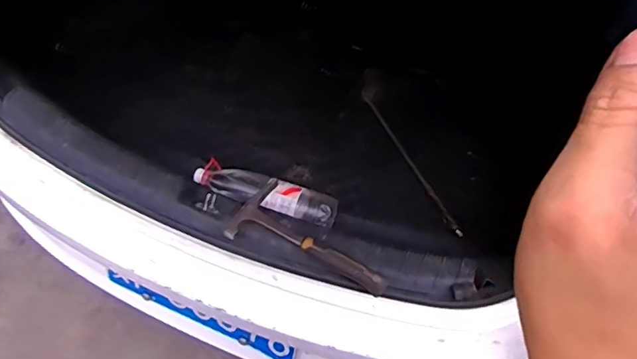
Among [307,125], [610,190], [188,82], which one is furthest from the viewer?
[188,82]

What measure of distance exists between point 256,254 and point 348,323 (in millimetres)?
194

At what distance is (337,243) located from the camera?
0.889 m

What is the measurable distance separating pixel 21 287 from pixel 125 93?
72.5 cm

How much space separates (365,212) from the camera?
115.6 cm

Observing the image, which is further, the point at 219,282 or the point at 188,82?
the point at 188,82

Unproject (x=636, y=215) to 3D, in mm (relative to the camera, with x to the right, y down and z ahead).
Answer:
(88, 10, 143)

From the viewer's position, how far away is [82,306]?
1.598 metres

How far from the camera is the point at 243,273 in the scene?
918mm

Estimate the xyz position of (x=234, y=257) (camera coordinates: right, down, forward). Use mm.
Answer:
(-149, 138, 930)

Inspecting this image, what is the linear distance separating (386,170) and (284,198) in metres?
0.237

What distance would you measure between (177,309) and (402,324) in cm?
49.2

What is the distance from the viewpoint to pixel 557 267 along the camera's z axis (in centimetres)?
15.2

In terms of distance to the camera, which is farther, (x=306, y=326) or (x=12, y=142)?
(x=12, y=142)

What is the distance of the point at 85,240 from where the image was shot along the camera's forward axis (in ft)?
3.215

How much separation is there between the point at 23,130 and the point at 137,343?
73.3 centimetres

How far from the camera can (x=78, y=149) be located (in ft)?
3.323

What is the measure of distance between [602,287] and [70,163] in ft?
3.364

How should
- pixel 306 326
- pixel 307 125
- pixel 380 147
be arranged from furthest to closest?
pixel 307 125 → pixel 380 147 → pixel 306 326

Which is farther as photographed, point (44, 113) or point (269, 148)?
point (269, 148)

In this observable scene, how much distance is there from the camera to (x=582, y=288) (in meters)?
0.148

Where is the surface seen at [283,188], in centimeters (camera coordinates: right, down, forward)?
(-7.5, 2.0, 110.7)

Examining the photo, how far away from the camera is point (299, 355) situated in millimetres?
1051
